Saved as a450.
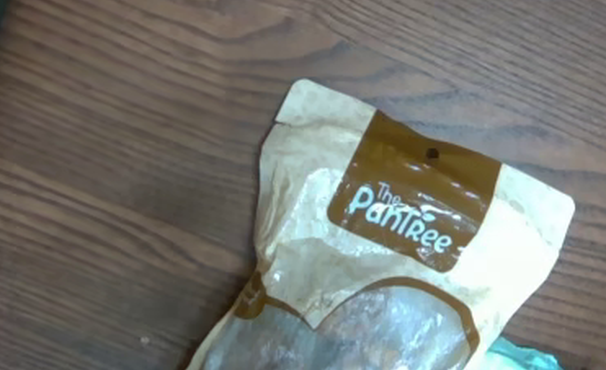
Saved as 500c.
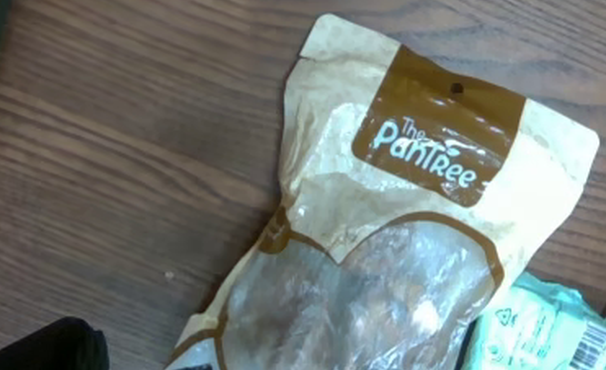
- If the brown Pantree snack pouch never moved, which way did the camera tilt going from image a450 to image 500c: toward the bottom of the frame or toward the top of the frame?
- Toward the bottom of the frame
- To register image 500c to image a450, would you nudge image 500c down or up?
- Down
